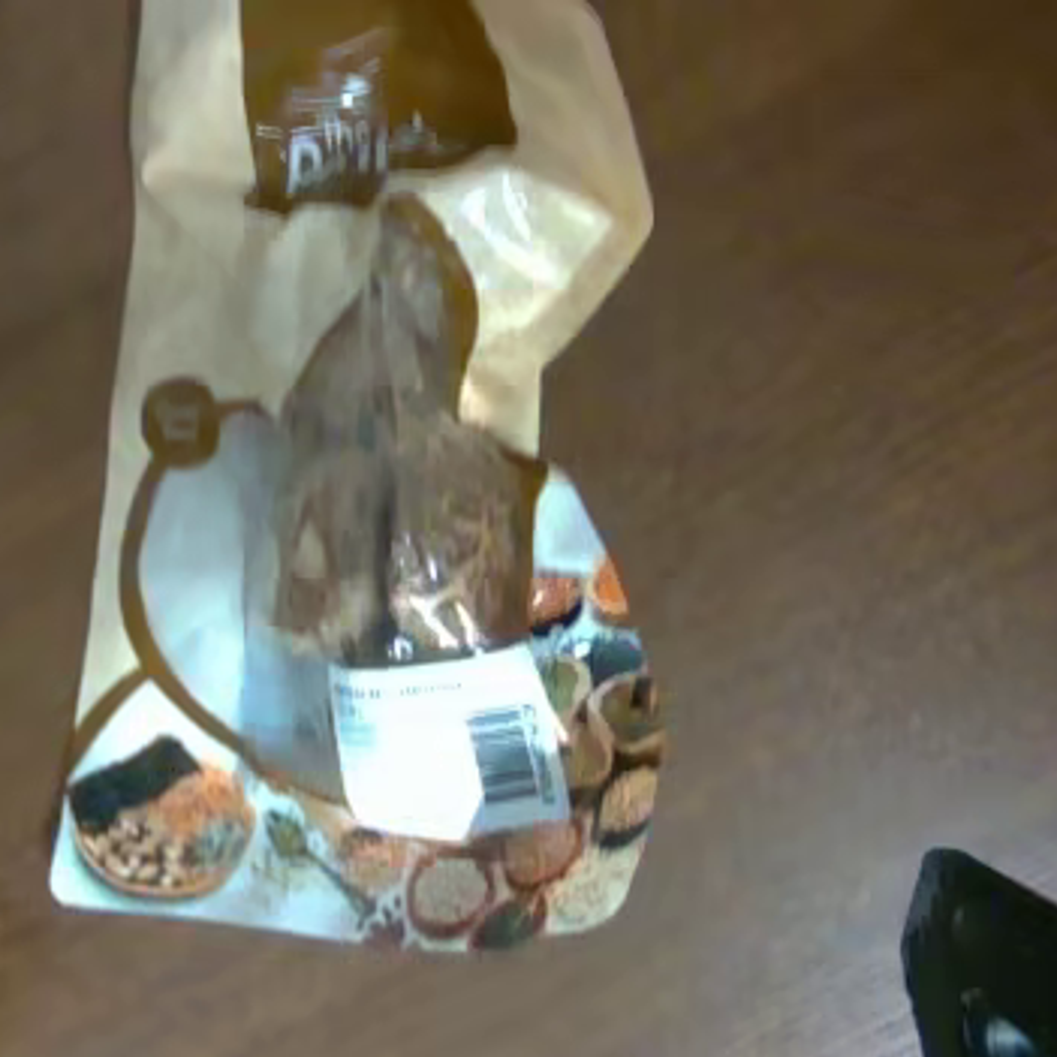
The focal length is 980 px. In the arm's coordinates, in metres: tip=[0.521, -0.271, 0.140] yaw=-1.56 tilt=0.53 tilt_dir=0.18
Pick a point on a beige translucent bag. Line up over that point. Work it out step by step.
Beige translucent bag: at (380, 137)
Going straight down, the gripper lands at: (481, 760)
Gap right in the image ≈ -0.022 m
Gap up in the image ≈ 0.129 m
Image right, in the arm's axes = (cos(yaw), sin(yaw)) = (cos(-1.56), sin(-1.56)) = (0.011, -1.000)
Image up, in the arm's axes = (-sin(yaw), cos(yaw)) = (1.000, 0.011)
Move = gap right · image right + gap up · image up = -0.022 · (0.011, -1.000) + 0.129 · (1.000, 0.011) = (0.129, 0.023) m
Target = tip + move = (0.521, -0.271) + (0.129, 0.023) = (0.650, -0.248) m
Length of the move = √(0.129² + 0.023²) = 0.131 m
Lined up before moving (within 0.02 m)? 0.131 ≥ 0.02, so no
